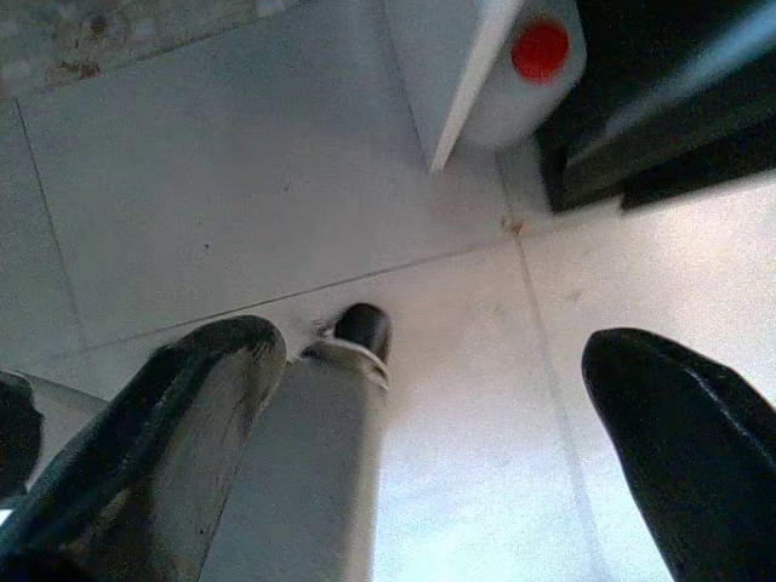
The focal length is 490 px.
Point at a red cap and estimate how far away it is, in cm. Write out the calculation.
Location: (532, 60)
Endpoints: (516, 40), (564, 60)
Apparent size = √((564 − 516)² + (60 − 40)²) = 52 px
Physical size ≈ 4.5 cm
Depth = focal length × physical size / apparent size = 490 × 4.5 / 52 = 42.4 cm
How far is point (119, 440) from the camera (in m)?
0.060
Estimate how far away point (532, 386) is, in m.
0.648
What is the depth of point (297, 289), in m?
0.649
